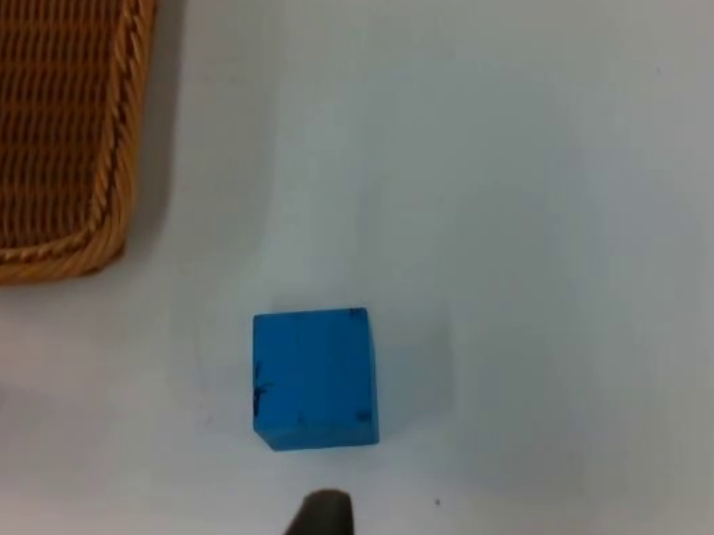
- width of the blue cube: 2.0 in
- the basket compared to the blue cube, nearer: the blue cube
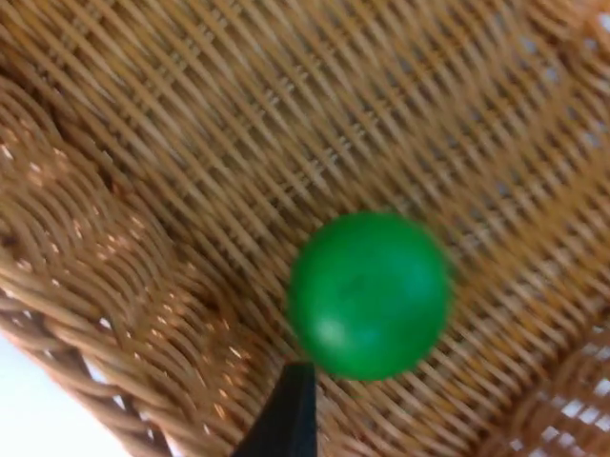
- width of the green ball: 1.8 in
